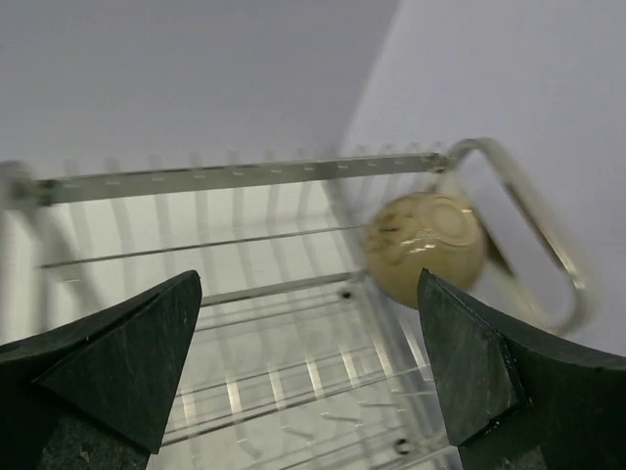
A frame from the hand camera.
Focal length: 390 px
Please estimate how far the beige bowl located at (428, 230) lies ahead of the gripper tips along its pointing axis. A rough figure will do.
The along-axis distance from the fingertips to the beige bowl works out to 11 cm.

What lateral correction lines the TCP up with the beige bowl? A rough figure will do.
The side-to-side move that centers the gripper on the beige bowl is 9 cm to the right.

